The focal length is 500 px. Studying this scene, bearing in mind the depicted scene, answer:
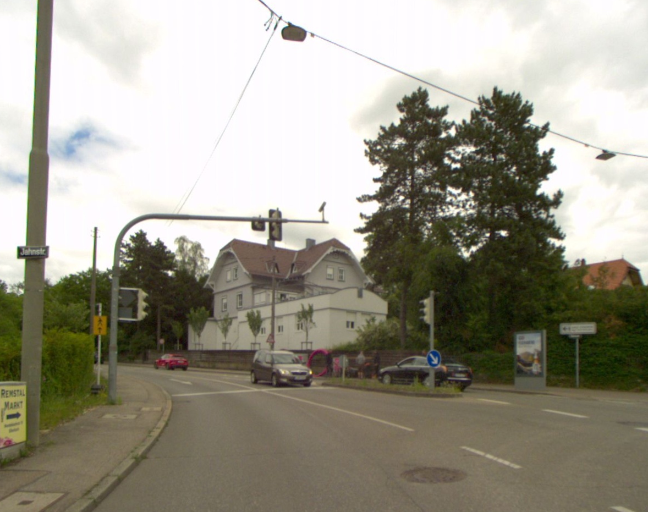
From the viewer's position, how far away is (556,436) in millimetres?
9131

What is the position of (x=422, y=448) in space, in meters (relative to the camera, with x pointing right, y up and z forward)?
(1.65, -3.21, 8.00)

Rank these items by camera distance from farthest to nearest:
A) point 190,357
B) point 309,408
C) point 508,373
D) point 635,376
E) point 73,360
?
point 190,357 > point 508,373 > point 635,376 > point 73,360 > point 309,408

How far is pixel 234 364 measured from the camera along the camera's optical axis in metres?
44.5

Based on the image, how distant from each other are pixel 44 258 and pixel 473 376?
15768mm

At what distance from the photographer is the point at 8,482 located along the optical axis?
18.6ft

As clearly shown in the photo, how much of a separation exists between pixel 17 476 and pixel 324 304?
37163 millimetres

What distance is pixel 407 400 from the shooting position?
15.7 metres

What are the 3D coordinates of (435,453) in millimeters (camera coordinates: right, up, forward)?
(1789, -3148, 7624)

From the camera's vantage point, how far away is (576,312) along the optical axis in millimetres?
25329

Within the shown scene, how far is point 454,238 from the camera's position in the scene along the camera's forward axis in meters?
27.3

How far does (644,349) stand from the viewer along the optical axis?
909 inches

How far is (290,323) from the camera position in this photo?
4681 centimetres

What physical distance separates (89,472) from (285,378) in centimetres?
1374

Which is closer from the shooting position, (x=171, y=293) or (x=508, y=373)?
(x=508, y=373)

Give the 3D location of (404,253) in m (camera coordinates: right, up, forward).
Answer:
(4.91, 0.01, 31.99)

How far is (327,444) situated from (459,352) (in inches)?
804

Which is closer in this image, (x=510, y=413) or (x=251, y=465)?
(x=251, y=465)

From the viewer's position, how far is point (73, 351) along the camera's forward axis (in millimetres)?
14857

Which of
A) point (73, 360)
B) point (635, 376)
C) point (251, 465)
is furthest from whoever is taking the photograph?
point (635, 376)

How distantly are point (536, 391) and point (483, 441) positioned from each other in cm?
1359

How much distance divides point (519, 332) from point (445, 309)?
4014 millimetres

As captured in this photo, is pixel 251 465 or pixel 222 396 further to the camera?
pixel 222 396
